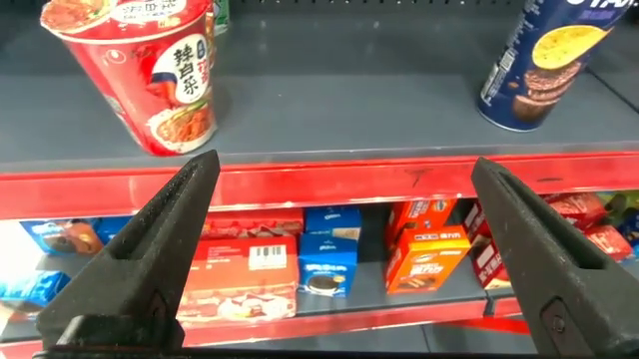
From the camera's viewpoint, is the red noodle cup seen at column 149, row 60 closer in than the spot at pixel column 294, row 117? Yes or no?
yes
